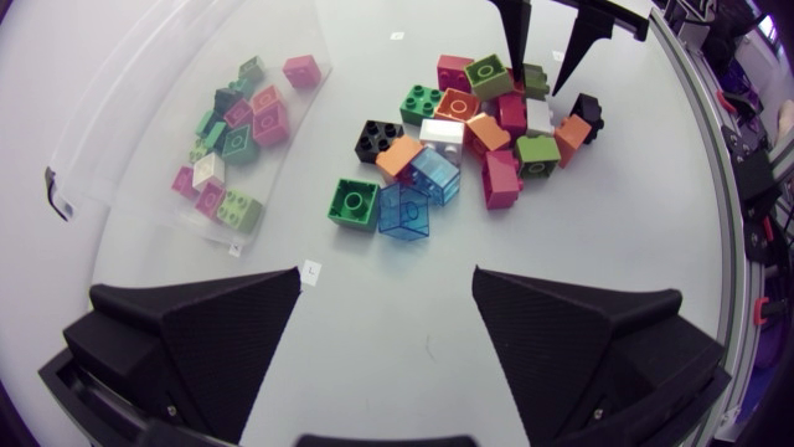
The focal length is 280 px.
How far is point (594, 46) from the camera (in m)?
0.24
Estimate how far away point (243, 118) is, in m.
0.19
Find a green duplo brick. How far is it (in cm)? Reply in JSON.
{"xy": [486, 72], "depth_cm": 20.2}
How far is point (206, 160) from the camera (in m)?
0.16
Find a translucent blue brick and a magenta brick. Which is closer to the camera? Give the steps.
Translucent blue brick: pixel (403, 221), depth ≈ 18.2 cm
Magenta brick: pixel (302, 70), depth ≈ 24.3 cm
Comparison: 18.2 < 24.3
Answer: translucent blue brick
